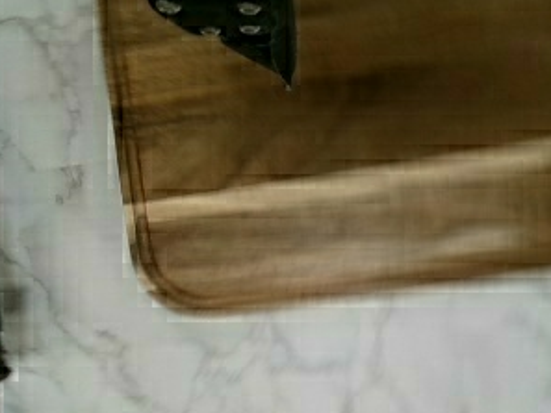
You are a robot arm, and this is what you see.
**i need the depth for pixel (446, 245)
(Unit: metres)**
0.409 m

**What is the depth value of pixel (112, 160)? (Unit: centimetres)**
44.4 cm

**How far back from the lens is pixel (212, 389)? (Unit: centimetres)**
42.6 cm

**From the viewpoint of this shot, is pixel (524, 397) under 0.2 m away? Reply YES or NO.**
NO

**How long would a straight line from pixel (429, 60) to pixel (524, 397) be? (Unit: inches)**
10.2 in

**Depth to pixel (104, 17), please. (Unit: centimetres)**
44.0 cm

